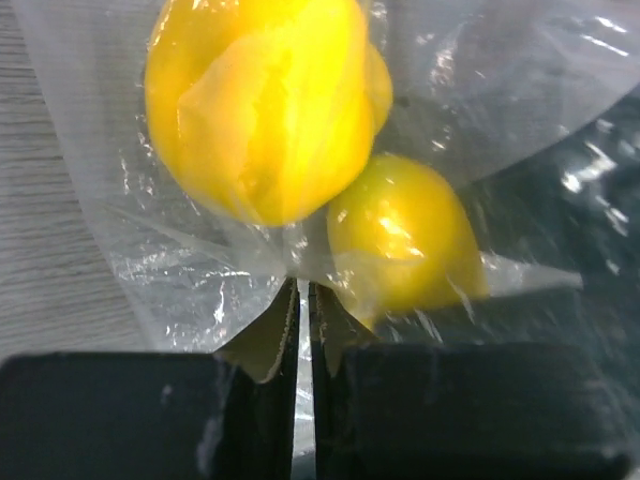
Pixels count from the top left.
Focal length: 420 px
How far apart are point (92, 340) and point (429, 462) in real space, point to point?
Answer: 16.1 centimetres
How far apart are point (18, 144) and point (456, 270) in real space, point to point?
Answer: 14.6 centimetres
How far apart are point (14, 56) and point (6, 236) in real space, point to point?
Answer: 5.7 centimetres
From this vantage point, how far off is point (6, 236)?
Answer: 13.7 centimetres
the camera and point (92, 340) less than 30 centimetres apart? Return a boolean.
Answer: true
